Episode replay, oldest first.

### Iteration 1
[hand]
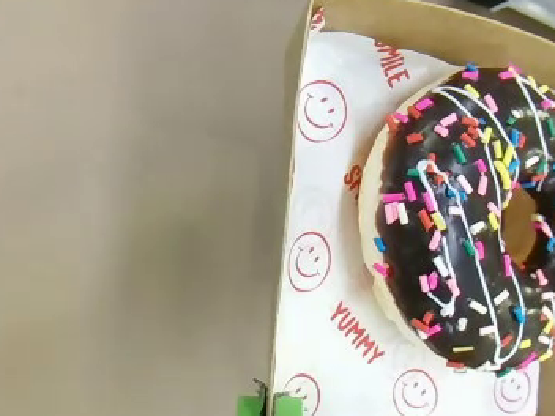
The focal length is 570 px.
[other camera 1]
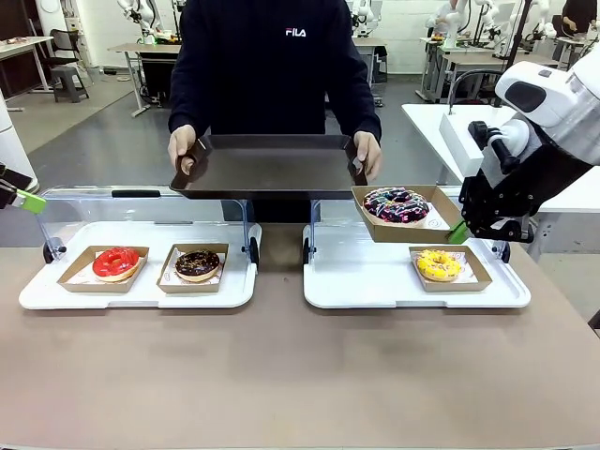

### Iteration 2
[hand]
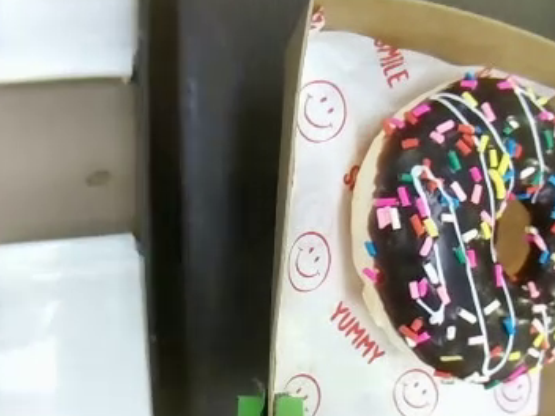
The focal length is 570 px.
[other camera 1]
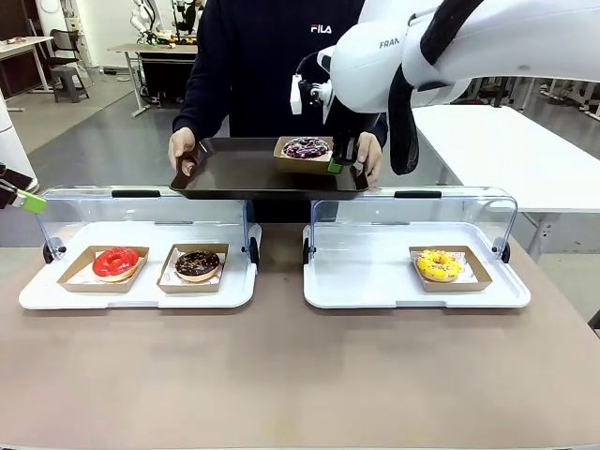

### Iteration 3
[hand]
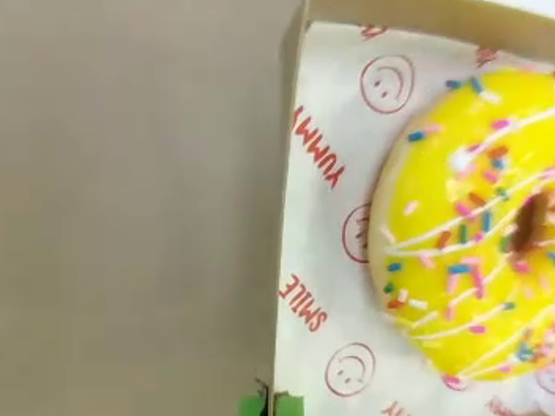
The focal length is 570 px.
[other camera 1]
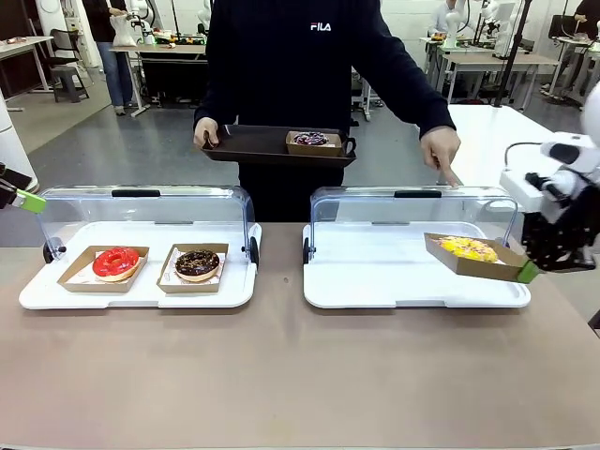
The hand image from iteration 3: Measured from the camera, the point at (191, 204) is 30.5 centimeters away.
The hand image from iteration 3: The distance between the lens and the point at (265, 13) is 30.6 centimeters.
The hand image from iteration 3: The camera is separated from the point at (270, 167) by 30.8 centimeters.
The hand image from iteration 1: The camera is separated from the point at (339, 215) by 19.2 centimeters.
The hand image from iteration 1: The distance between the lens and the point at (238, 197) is 42.3 centimeters.
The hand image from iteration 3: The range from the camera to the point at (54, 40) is 29.6 centimeters.
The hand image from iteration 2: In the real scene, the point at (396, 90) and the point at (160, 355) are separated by 12.4 centimeters, point to point.
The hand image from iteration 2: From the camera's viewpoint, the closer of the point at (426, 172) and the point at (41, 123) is the point at (426, 172).
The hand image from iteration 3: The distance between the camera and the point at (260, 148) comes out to 30.7 centimeters.
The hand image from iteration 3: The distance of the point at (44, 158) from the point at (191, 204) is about 8.6 centimeters.
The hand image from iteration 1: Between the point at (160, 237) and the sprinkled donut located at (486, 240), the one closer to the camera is the sprinkled donut located at (486, 240).
